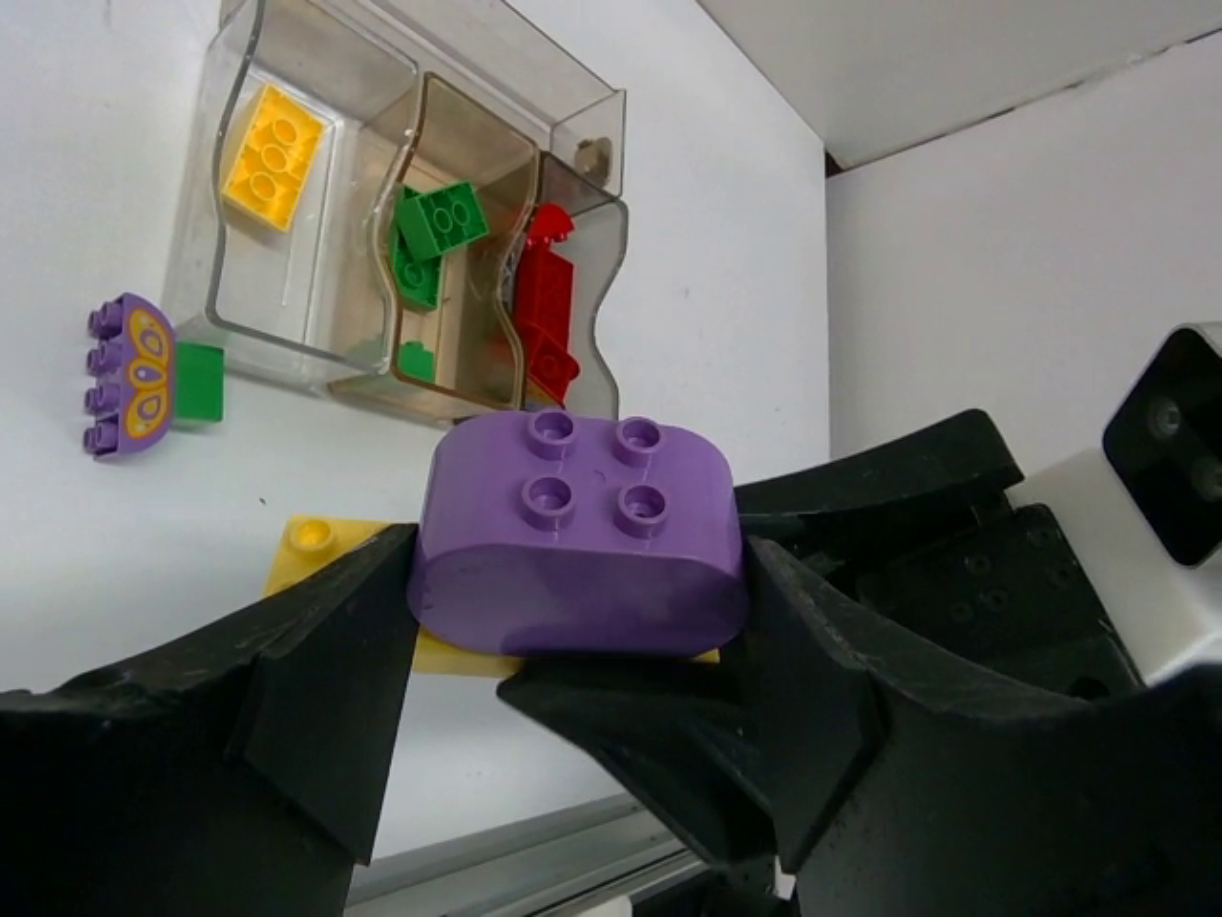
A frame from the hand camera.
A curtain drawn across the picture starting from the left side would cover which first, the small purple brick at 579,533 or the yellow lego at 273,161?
the yellow lego
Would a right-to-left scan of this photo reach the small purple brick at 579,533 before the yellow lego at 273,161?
yes
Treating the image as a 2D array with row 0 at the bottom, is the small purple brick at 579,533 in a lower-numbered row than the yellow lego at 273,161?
yes
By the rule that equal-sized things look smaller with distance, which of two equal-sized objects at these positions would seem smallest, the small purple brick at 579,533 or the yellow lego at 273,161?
the yellow lego
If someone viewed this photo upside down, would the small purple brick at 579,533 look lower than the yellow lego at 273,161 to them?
no
